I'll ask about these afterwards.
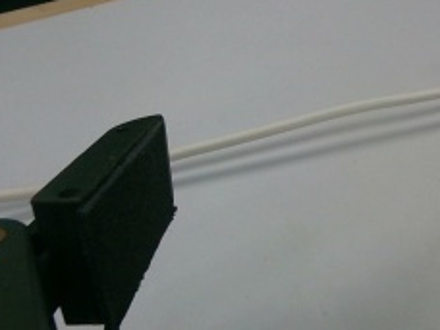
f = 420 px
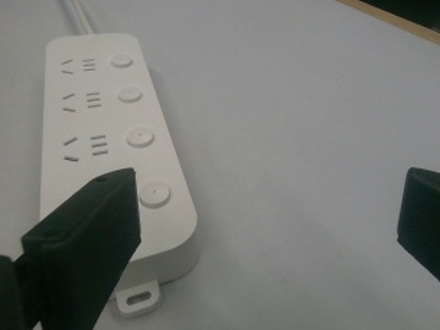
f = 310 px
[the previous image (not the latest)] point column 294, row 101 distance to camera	297 millimetres
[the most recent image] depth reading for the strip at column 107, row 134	181 millimetres
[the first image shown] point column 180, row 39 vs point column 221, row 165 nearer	point column 221, row 165
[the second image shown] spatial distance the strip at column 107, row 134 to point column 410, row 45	375 millimetres
